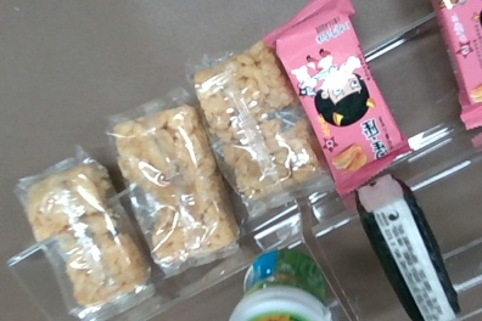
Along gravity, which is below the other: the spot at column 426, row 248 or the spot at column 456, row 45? the spot at column 456, row 45
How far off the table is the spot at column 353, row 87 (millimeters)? 65 millimeters
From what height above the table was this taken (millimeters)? 371 millimeters
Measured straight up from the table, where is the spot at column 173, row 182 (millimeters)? 45 millimeters
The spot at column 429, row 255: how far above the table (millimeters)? 140 millimeters
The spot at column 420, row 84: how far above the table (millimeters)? 0 millimeters
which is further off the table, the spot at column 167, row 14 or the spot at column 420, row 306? the spot at column 420, row 306
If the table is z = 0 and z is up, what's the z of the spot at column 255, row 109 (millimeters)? 49 millimeters
